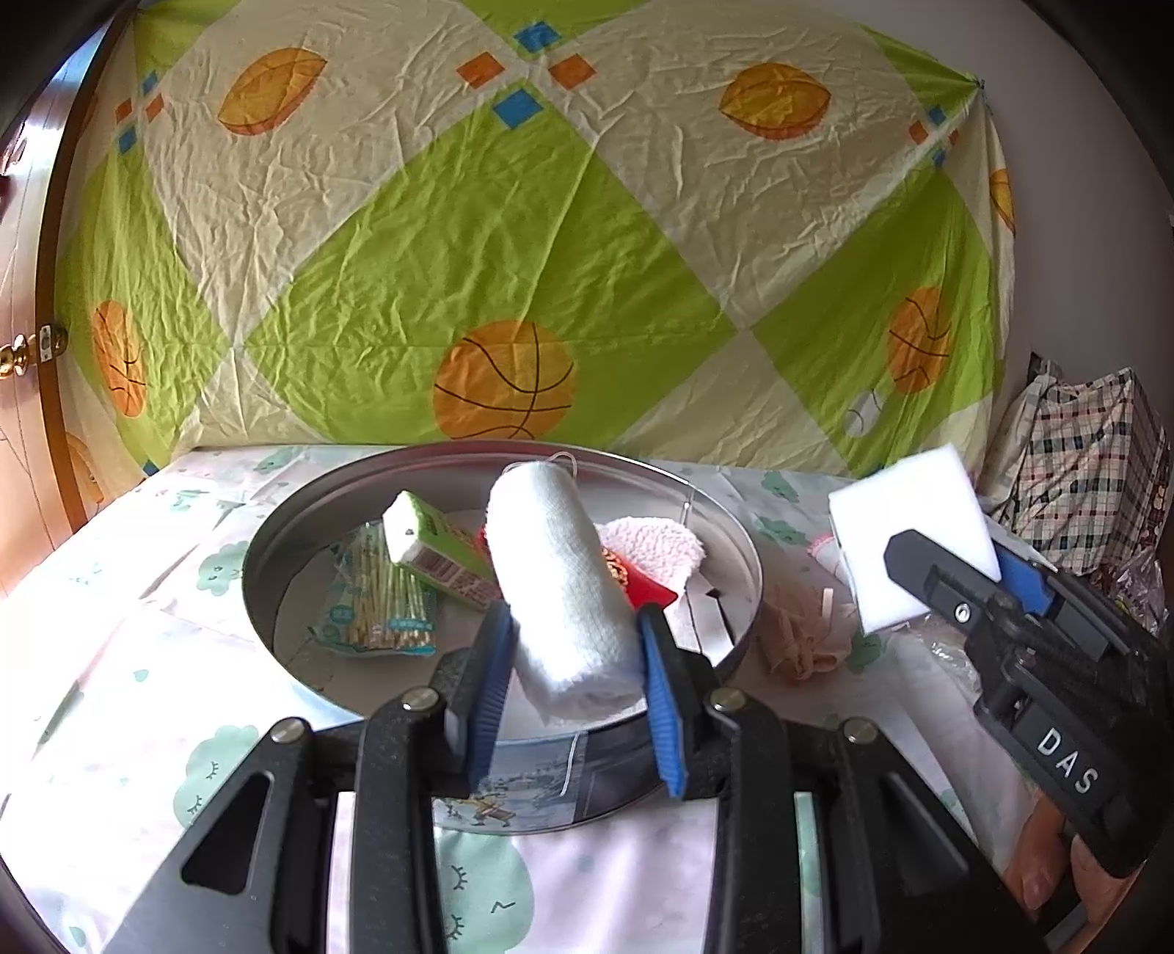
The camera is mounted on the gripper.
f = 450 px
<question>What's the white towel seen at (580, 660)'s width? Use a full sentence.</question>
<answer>To grasp the white towel seen at (580, 660), the gripper must open about 3 cm.</answer>
